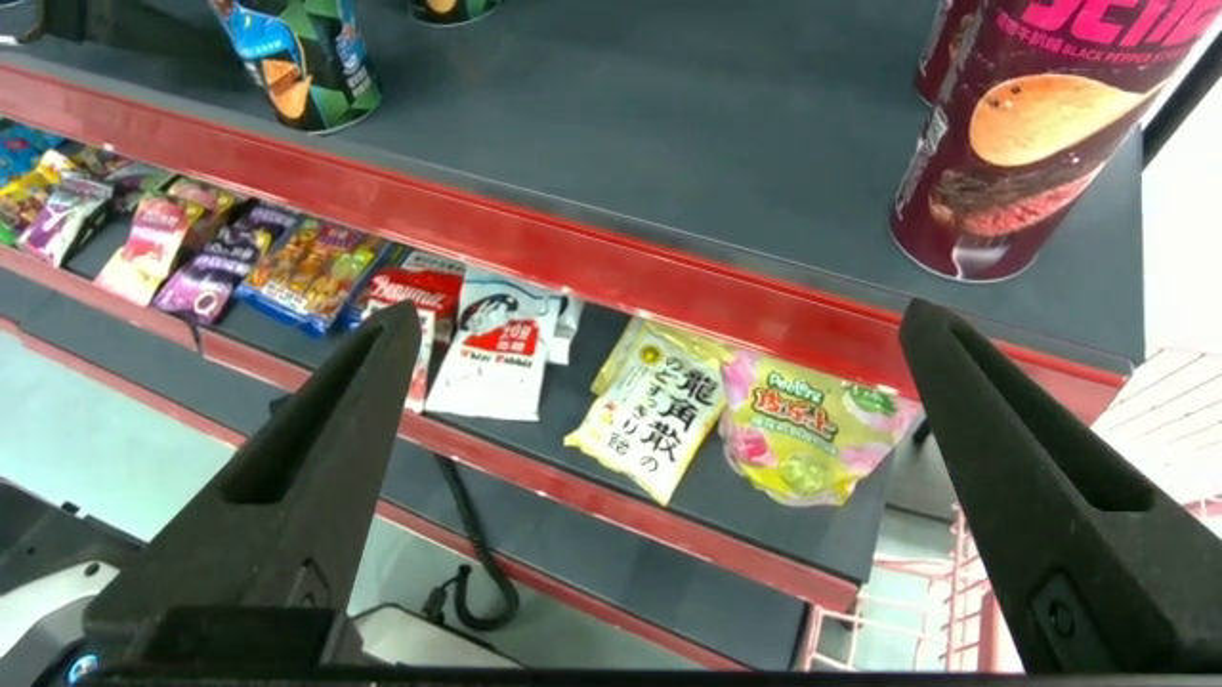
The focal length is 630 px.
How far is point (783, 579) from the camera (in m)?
0.63
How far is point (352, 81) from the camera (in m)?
0.35
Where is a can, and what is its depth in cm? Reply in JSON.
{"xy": [1072, 60], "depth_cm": 19.0}
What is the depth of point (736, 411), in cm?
59.8
